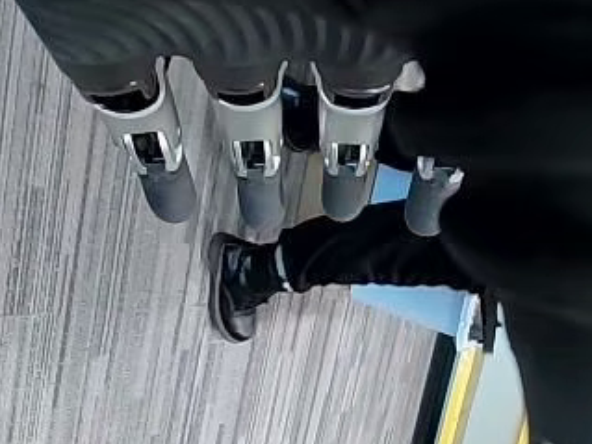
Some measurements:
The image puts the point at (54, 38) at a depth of 9.7 cm.
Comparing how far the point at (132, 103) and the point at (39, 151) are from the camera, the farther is the point at (39, 151).
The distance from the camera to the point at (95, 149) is 80.4 cm.
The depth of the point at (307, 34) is 9.3 cm.
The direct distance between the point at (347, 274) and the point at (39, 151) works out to 47.6 cm.
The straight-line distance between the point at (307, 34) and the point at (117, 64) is 3.4 cm.
